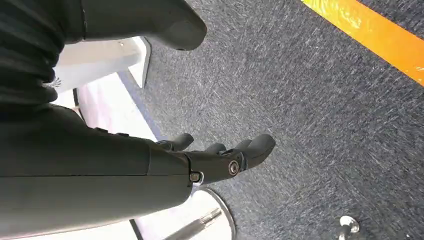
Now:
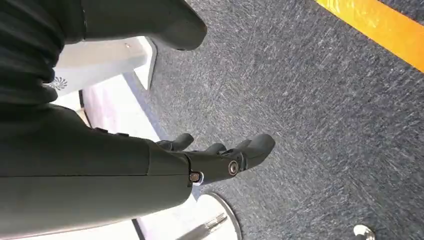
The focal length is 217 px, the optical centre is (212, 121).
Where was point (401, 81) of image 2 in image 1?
[381, 79]
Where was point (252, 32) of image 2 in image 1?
[243, 31]
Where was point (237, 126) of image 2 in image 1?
[230, 123]
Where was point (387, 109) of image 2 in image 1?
[369, 106]
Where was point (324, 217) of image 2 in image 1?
[313, 209]
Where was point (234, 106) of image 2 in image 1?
[227, 103]
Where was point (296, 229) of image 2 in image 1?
[287, 222]
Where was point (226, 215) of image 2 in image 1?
[220, 210]
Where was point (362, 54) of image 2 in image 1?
[346, 53]
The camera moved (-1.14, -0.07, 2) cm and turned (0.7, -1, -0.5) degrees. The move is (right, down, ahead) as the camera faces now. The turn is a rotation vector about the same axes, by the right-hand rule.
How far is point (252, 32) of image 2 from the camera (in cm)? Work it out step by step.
In image 1: (243, 31)
Lens distortion: small
Corrected for the turn = (243, 31) rotated by (-0.7, 1, 0.5) degrees = (247, 34)
Shift in x = 247 - 252 = -5 px, too small to triangulate
Depth ≈ 69.3 cm
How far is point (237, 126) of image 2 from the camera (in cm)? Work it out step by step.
In image 1: (230, 123)
Lens distortion: small
Corrected for the turn = (230, 123) rotated by (-0.7, 1, 0.5) degrees = (234, 126)
Shift in x = 234 - 237 = -3 px, too small to triangulate
Depth ≈ 85.5 cm
